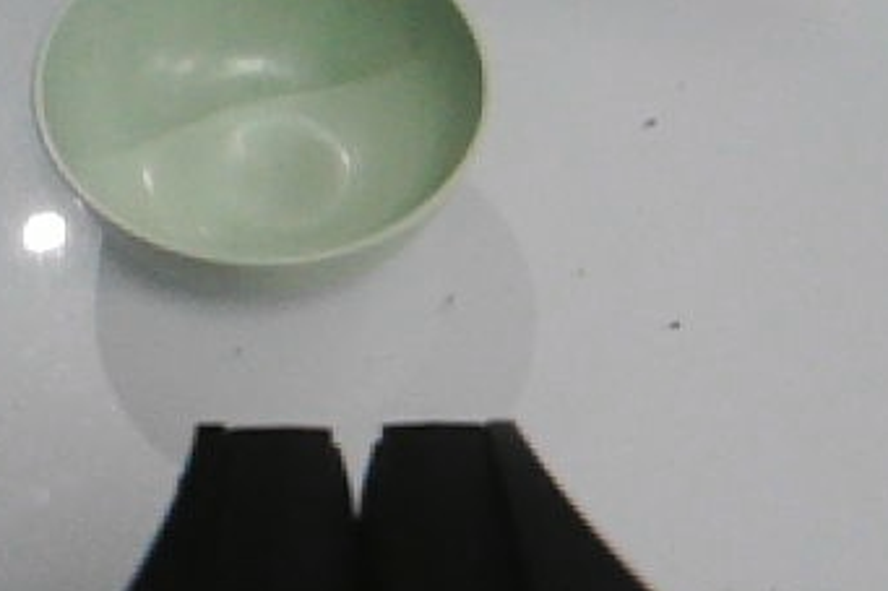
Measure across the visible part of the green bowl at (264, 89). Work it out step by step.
True size ≈ 13.3 cm
Edge pixels: (37, 93), (483, 93)
Apparent size = 483 - 37 = 446 px
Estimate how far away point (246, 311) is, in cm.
39.9
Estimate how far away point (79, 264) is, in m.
0.406
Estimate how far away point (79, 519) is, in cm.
35.8
